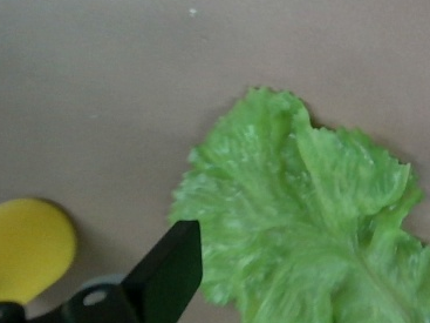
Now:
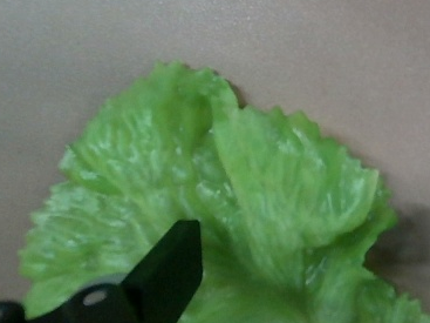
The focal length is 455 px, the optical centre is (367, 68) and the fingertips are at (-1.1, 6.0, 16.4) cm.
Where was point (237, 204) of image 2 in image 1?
[312, 186]
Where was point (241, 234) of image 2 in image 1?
[316, 206]
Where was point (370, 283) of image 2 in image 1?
[405, 239]
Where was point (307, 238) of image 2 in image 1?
[361, 209]
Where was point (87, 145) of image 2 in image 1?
[212, 149]
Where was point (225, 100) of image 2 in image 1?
[303, 118]
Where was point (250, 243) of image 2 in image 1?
[322, 212]
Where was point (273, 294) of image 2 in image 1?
[339, 245]
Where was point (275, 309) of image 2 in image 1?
[341, 255]
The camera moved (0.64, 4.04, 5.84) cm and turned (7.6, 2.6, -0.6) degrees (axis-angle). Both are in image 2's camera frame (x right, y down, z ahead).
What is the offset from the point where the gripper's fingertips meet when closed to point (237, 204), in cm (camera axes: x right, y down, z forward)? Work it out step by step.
Match in image 1: (312, 186)
Lens distortion: small
Corrected for the turn = (312, 186) rotated by (-7.6, -2.6, 0.6) degrees = (286, 253)
Parallax in x = 286 - 237 = 49 px
Pixels from centre = 286 - 367 = -81 px
Depth = (focal length * move right - pixels from centre * move ahead) / parallax = (455 * 0.64 - (-81) * 5.84) / 49 = (291.2 - (-473.04)) / 49 = 764.24 / 49 = 15.6 cm
Right of the camera = (x - centre x) * depth / focal length = (237 - 367) * 15.6 / 455 = -4.5 cm
Down from the camera = (y - centre y) * depth / focal length = (204 - 68) * 15.6 / 455 = 4.7 cm
From the fingertips = (right, down, depth) - fingertips = (-4.5, 4.7, 15.6) - (-1.1, 6.0, 16.4) = (-3.4, -1.3, -0.8) cm
Is that point where the fingertips would close? maybe
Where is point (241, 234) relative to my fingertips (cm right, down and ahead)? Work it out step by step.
Match in image 1: (316, 206)
Lens distortion: small
Corrected for the turn = (316, 206) rotated by (-7.6, -2.6, 0.6) degrees = (290, 276)
Parallax in x = 290 - 241 = 49 px
Pixels from centre = 290 - 367 = -77 px
Depth = (focal length * move right - pixels from centre * move ahead) / parallax = (455 * 0.64 - (-77) * 5.84) / 49 = (291.2 - (-449.68)) / 49 = 740.88 / 49 = 15.1 cm
Right of the camera = (x - centre x) * depth / focal length = (241 - 367) * 15.1 / 455 = -4.2 cm
Down from the camera = (y - centre y) * depth / focal length = (234 - 68) * 15.1 / 455 = 5.5 cm
From the fingertips = (right, down, depth) - fingertips = (-4.2, 5.5, 15.1) - (-1.1, 6.0, 16.4) = (-3.1, -0.5, -1.3) cm
Is that point where the fingertips would close? maybe
